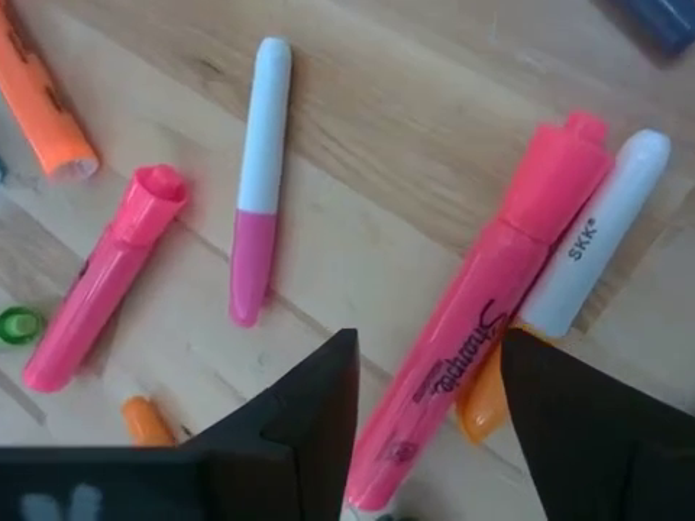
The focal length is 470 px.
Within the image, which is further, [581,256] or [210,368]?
[210,368]

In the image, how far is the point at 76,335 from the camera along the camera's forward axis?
0.193m

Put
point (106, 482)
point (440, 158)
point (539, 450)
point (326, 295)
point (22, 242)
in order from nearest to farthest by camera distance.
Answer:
1. point (106, 482)
2. point (539, 450)
3. point (440, 158)
4. point (326, 295)
5. point (22, 242)

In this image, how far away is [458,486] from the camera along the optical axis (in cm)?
13.9

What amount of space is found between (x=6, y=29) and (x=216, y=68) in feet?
0.307

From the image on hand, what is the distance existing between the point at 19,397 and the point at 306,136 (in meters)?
0.212

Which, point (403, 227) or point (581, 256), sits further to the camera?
point (403, 227)

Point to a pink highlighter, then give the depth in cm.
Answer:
(484, 326), 11.4 cm

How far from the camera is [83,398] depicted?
8.76 inches

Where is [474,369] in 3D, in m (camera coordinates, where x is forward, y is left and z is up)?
(0.120, -0.033, -0.028)

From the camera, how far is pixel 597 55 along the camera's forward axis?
0.342 feet

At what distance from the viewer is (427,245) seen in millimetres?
132

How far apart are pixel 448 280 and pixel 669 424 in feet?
0.244

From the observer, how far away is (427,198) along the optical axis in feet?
0.425

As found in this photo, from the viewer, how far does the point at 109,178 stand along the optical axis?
19.0cm

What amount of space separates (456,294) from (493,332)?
13 mm

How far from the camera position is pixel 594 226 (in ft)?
0.338

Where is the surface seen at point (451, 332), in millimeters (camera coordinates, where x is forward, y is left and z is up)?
(116, -26, -18)
